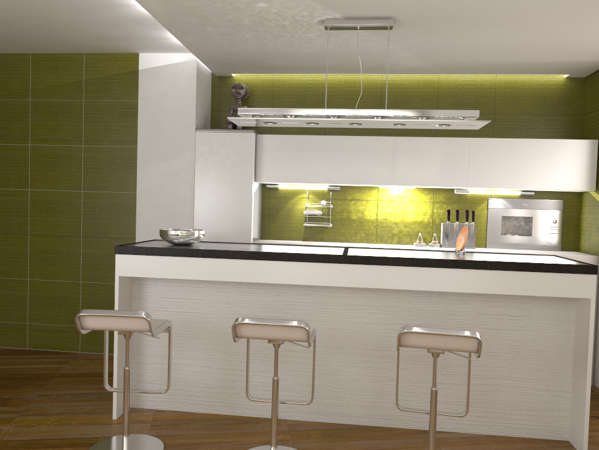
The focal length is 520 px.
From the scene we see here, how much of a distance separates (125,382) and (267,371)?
3.11ft

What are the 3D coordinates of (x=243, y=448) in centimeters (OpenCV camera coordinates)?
(-33, 131, 304)

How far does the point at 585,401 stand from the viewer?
10.0 ft

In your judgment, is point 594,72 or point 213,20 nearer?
point 213,20

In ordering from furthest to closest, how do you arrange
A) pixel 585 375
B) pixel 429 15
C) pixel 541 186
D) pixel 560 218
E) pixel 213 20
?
pixel 560 218, pixel 541 186, pixel 213 20, pixel 429 15, pixel 585 375

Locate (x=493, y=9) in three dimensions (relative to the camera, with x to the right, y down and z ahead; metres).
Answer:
(1.20, -1.32, 3.19)

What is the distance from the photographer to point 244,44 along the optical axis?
405 centimetres

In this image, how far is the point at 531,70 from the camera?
14.9 ft

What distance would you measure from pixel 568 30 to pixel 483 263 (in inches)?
69.2

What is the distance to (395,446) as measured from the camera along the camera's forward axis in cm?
313

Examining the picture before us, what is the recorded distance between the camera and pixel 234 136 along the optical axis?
4.61m

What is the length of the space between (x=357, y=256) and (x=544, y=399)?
1.51 meters

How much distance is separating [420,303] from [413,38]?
6.27 feet

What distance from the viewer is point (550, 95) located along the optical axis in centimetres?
474

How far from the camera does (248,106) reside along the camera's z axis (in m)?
5.05

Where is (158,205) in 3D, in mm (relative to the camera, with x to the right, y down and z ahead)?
(-1280, -178, 4701)

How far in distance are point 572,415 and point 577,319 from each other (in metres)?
0.60

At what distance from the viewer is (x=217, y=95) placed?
16.7 feet

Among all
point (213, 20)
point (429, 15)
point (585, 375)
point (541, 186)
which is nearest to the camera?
point (585, 375)

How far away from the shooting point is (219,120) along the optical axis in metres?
5.09

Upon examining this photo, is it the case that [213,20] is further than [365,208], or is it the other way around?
[365,208]

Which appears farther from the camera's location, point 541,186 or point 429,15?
point 541,186

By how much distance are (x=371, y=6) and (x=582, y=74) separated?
8.24ft
